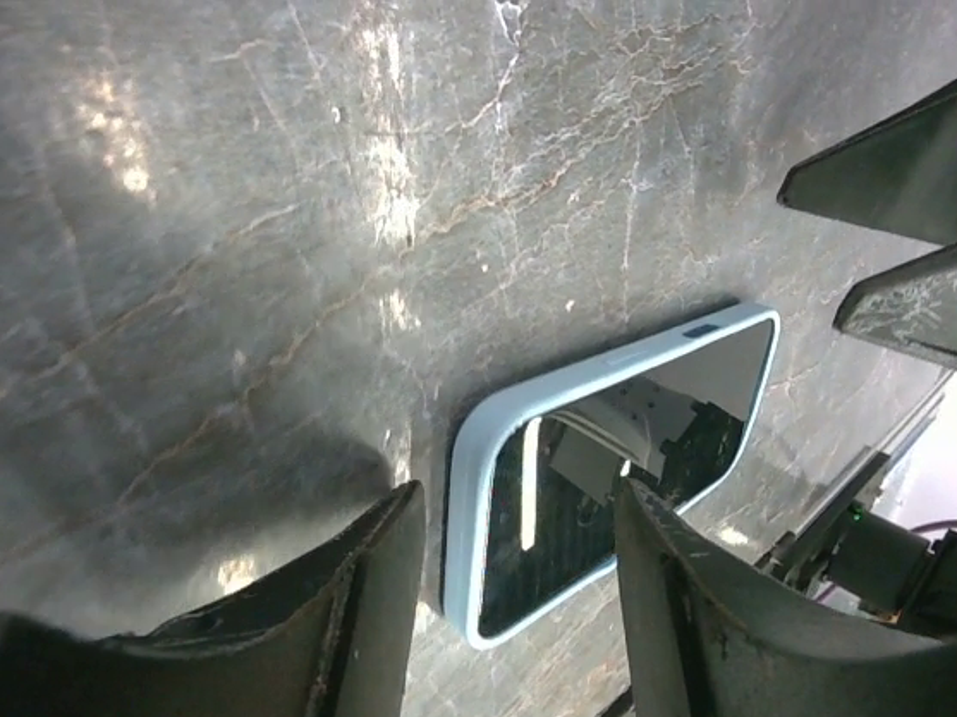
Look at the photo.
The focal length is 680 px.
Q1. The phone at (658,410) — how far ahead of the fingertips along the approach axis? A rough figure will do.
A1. About 0.05 meters, forward only.

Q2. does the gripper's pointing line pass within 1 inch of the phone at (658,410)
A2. Nope.

